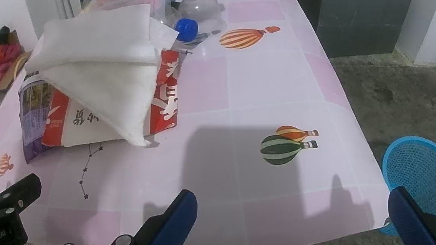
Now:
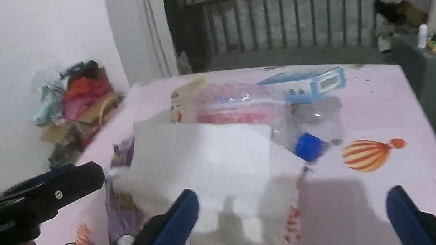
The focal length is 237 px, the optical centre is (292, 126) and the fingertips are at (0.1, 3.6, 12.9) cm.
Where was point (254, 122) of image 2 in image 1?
[137, 5]
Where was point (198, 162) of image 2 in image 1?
[89, 32]
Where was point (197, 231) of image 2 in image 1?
[85, 84]
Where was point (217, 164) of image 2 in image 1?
[104, 32]
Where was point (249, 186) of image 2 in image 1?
[129, 44]
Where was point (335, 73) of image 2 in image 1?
out of view
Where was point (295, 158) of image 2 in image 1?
[170, 30]
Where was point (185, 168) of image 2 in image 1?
[78, 37]
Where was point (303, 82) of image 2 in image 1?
out of view
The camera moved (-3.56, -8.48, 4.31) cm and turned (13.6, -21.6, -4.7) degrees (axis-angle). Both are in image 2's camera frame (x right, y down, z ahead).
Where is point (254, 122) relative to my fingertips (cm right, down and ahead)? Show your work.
Match in image 1: (137, 5)
Lens distortion: too large to triangulate
Depth by eye ≈ 23.2 cm
Right of the camera = (x - centre x) * depth / focal length = (254 - 292) * 23.2 / 237 = -3.7 cm
Down from the camera = (y - centre y) * depth / focal length = (122 - 126) * 23.2 / 237 = -0.4 cm
Offset = (right, down, depth) - fingertips = (-3.7, -0.4, 23.2) - (0.1, 3.6, 12.9) = (-3.8, -4.0, 10.3) cm
Between the fingers? no
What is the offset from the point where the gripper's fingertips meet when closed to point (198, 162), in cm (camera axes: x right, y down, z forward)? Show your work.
Match in image 1: (89, 32)
Lens distortion: too large to triangulate
Depth by eye ≈ 18.8 cm
Right of the camera ≈ -8.0 cm
Down from the camera ≈ 3.0 cm
Offset = (right, down, depth) - fingertips = (-8.0, 3.0, 18.8) - (0.1, 3.6, 12.9) = (-8.1, -0.6, 5.9) cm
Between the fingers? no
